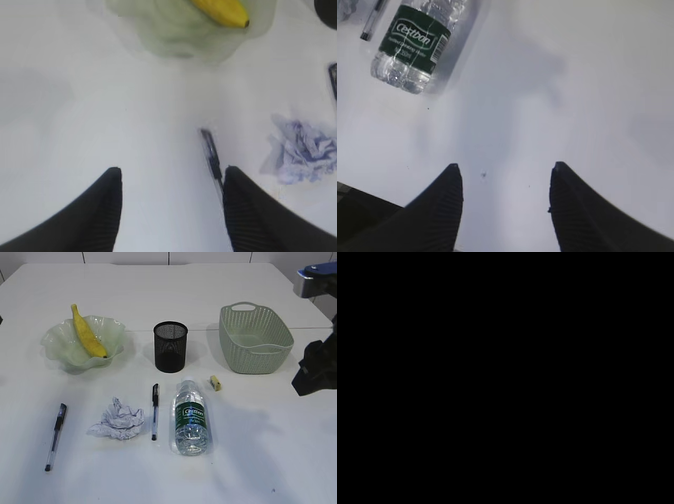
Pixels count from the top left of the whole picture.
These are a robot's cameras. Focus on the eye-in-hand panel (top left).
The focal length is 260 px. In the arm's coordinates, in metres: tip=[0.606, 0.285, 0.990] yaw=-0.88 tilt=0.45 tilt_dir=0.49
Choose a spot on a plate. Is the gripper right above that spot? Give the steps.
Plate: pixel (174, 31)
Going straight down, the gripper lands at: (154, 153)
Offset right in the image ≈ 0.024 m
Offset up in the image ≈ 0.163 m
Image right, in the arm's axes = (cos(yaw), sin(yaw)) = (cos(-0.88), sin(-0.88)) = (0.637, -0.771)
Image up, in the arm's axes = (-sin(yaw), cos(yaw)) = (0.771, 0.637)
Move = offset right · image right + offset up · image up = 0.024 · (0.637, -0.771) + 0.163 · (0.771, 0.637) = (0.141, 0.085) m
Goal = tip + move = (0.606, 0.285) + (0.141, 0.085) = (0.747, 0.370) m
Length of the move = √(0.141² + 0.085²) = 0.165 m
Lined up (within 0.02 m)? 0.165 ≥ 0.02, so no
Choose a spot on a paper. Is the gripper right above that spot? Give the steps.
Paper: pixel (303, 152)
Going straight down, the gripper lands at: (154, 153)
Offset right in the image ≈ 0.184 m
Offset up in the image ≈ 0.003 m
Image right, in the arm's axes = (cos(yaw), sin(yaw)) = (cos(-0.88), sin(-0.88)) = (0.637, -0.771)
Image up, in the arm's axes = (-sin(yaw), cos(yaw)) = (0.771, 0.637)
Move = offset right · image right + offset up · image up = 0.184 · (0.637, -0.771) + 0.003 · (0.771, 0.637) = (0.120, -0.140) m
Goal = tip + move = (0.606, 0.285) + (0.120, -0.140) = (0.726, 0.145) m
Length of the move = √(0.120² + (-0.140)²) = 0.184 m
Lined up (within 0.02 m)? 0.184 ≥ 0.02, so no
